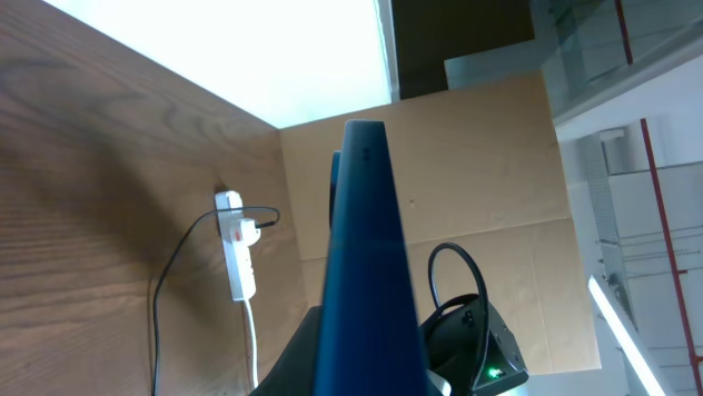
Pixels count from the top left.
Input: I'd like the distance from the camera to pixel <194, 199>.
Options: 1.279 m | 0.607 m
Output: 0.607 m
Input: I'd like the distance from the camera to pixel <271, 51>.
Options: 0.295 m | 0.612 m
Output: 0.612 m
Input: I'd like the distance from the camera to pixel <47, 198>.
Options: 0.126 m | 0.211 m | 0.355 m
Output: 0.355 m
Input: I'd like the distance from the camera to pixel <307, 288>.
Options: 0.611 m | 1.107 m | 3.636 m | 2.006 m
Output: 1.107 m
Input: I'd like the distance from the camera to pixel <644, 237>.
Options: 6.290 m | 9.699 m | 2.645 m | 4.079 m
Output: 2.645 m
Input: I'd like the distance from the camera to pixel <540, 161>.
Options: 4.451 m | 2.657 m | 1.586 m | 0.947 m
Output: 0.947 m
